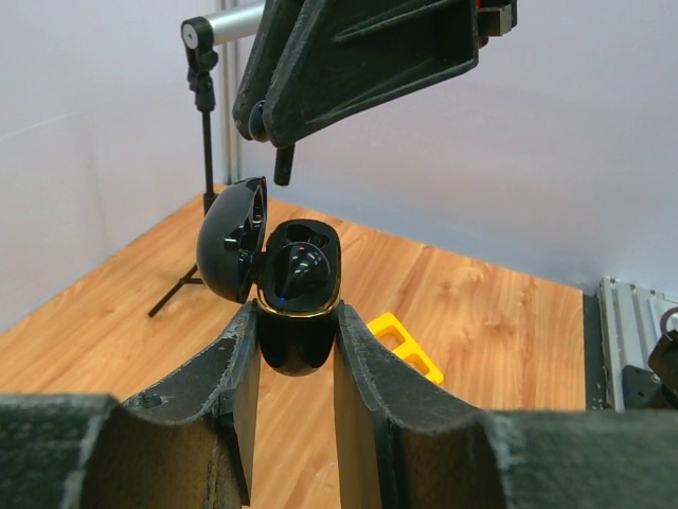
How far from the camera would you say the spot at pixel (33, 39) is? 0.497 metres
Let me know the depth of the spot at pixel (160, 328). 0.601 metres
The spot at pixel (371, 73) and the spot at pixel (313, 265): which one is nearer to the camera? The spot at pixel (313, 265)
How far does the spot at pixel (442, 66) lie from the point of view of this shot? 0.165 metres
Is the distance from the camera to the spot at pixel (83, 251) smaller than the distance from the camera to the spot at pixel (264, 384)? Write 1 for yes and 0 for no. 0
Distance, the spot at pixel (442, 66) to the spot at pixel (264, 384)? 0.461 metres
How far apart, point to point, are the spot at pixel (371, 73) and the spot at pixel (83, 251)? 0.637 metres
